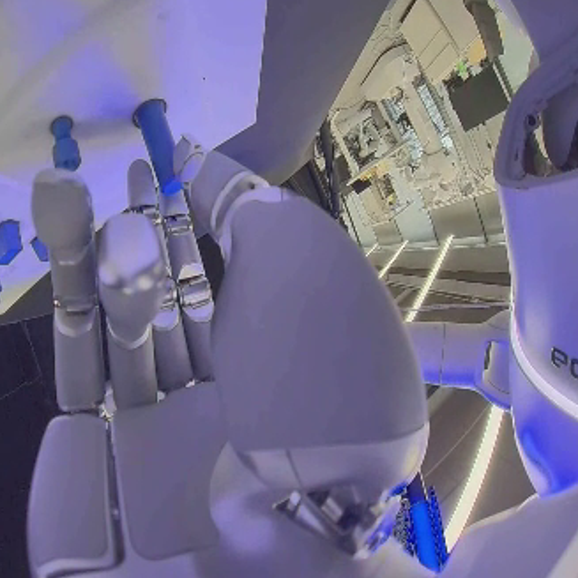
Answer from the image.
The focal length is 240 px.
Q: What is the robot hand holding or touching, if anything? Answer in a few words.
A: A blue peg
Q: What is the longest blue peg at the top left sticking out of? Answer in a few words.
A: A white surface
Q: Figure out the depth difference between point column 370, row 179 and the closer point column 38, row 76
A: Around 110.6in.
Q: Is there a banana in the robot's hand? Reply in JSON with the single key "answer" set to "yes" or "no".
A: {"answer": "no"}
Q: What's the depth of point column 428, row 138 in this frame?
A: Around 96.6in.
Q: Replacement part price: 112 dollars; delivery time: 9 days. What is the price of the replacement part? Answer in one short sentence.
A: The replacement part costs 112 dollars.
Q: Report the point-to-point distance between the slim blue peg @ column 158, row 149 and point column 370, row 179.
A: Around 123.6in.
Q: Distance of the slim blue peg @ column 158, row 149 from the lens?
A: Around 4.0in.
